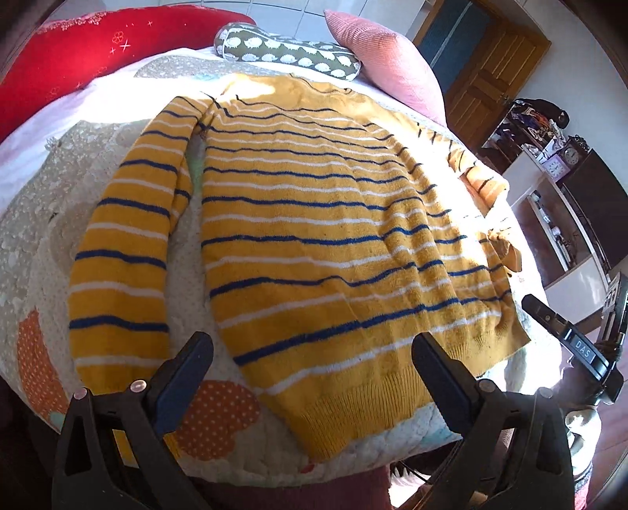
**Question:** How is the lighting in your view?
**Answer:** Bright, with sunlight and some shadows

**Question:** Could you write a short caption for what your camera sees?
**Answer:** Striped yellow sweater laid out on a bed

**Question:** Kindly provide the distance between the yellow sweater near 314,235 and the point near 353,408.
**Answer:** Straight line: 5.1 inches.

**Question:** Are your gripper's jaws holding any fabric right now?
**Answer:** No, both jaws are open and empty.

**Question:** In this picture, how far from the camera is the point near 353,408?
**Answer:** About 4.8 inches.

